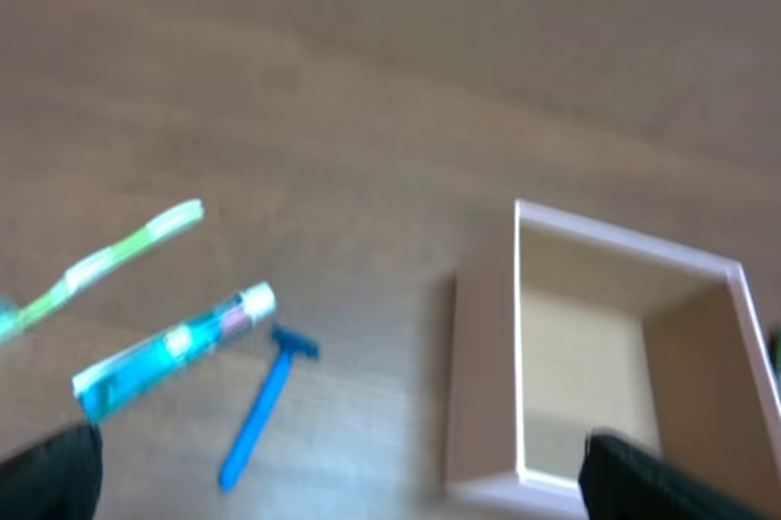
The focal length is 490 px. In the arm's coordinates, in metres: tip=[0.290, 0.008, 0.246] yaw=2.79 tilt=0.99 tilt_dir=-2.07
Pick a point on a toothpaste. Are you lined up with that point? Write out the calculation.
Toothpaste: pixel (169, 352)
Going straight down, the gripper lands at: (252, 518)
Error right in the image ≈ -0.067 m
Error up in the image ≈ 0.101 m
Image right, in the arm's axes = (cos(yaw), sin(yaw)) = (cos(2.79), sin(2.79)) = (-0.939, 0.344)
Image up, in the arm's axes = (-sin(yaw), cos(yaw)) = (-0.344, -0.939)
Move = error right · image right + error up · image up = -0.067 · (-0.939, 0.344) + 0.101 · (-0.344, -0.939) = (0.028, -0.118) m
Goal = tip + move = (0.290, 0.008) + (0.028, -0.118) = (0.318, -0.110) m
Length of the move = √(0.028² + (-0.118)²) = 0.121 m
Lined up (within 0.02 m)? 0.121 ≥ 0.02, so no
